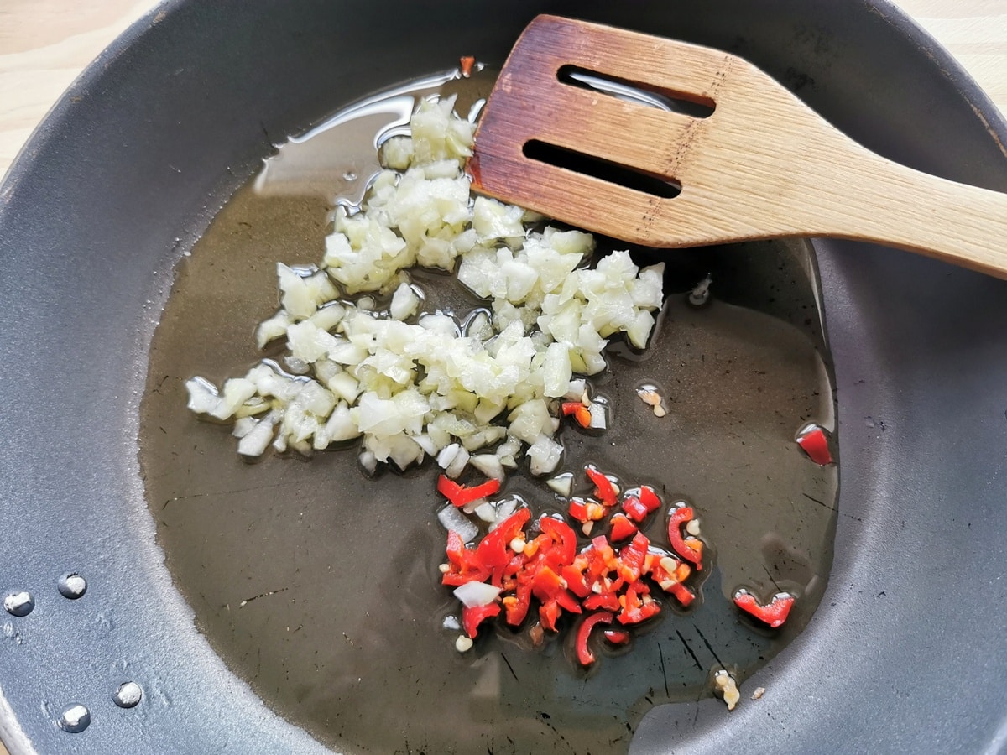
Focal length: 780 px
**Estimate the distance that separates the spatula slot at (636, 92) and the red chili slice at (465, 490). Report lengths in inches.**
5.7 in

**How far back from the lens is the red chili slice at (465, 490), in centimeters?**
23.0 cm

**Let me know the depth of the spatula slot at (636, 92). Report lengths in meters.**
0.265 m

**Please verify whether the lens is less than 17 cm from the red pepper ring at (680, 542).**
No

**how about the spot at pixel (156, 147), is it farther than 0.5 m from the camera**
No

